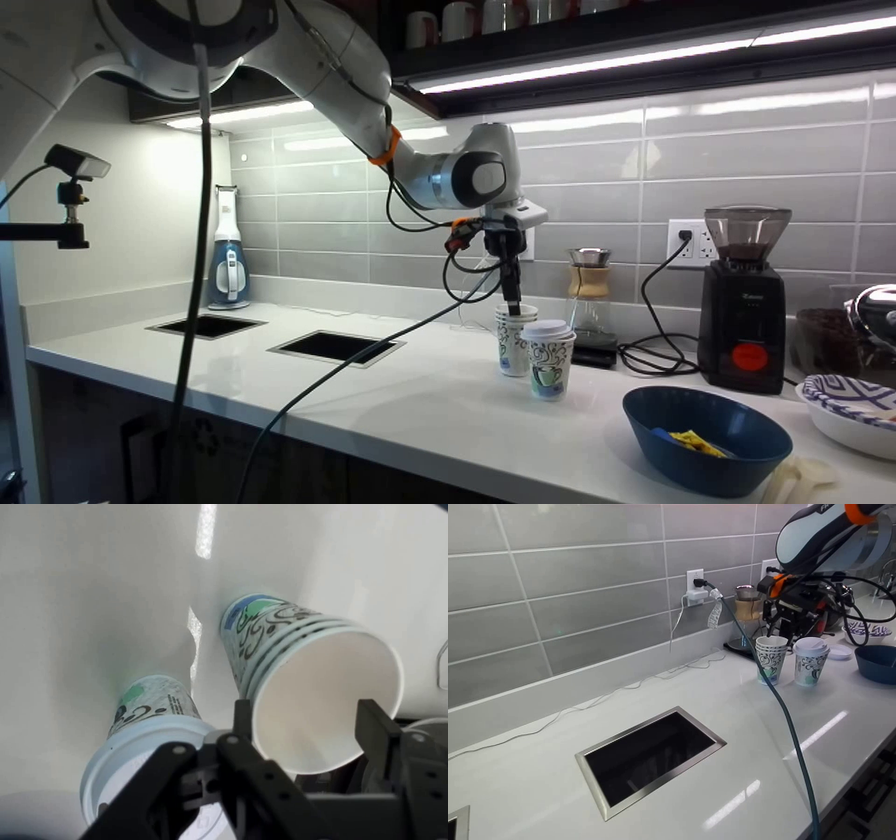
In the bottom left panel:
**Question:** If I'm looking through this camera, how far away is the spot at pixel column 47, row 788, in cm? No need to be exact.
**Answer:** The depth is 32 centimeters.

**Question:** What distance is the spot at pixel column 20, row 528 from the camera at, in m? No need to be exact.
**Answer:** 0.23 meters, roughly.

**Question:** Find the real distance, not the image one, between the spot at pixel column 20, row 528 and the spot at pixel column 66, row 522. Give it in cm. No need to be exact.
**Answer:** 3 centimeters or so.

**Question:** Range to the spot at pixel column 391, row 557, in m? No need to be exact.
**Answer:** 0.29 meters, roughly.

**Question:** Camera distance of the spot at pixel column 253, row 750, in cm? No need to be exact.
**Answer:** Around 11 centimeters.

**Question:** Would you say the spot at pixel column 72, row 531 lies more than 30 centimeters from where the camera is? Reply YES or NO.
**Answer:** NO

